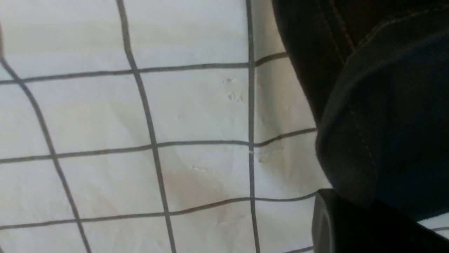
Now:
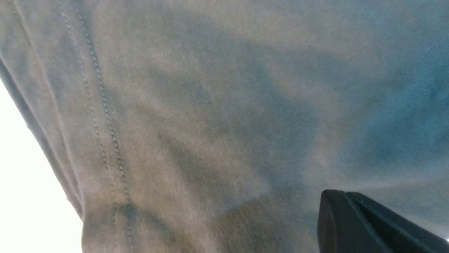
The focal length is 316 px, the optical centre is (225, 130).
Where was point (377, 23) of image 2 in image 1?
out of view
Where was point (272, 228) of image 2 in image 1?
out of view
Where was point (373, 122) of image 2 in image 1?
out of view
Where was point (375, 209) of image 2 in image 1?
on the gripper
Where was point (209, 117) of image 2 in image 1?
out of view
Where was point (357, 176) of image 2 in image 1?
out of view
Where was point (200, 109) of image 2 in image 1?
out of view
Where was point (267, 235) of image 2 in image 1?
out of view
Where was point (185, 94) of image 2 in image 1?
out of view
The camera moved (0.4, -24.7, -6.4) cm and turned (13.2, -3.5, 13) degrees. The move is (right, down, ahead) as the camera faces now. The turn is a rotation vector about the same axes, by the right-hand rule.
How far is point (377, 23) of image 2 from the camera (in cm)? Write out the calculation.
In image 1: out of view, so can't triangulate
Depth: about 12.8 cm
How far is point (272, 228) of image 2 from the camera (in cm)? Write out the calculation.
In image 1: out of view, so can't triangulate
Depth: about 13.4 cm
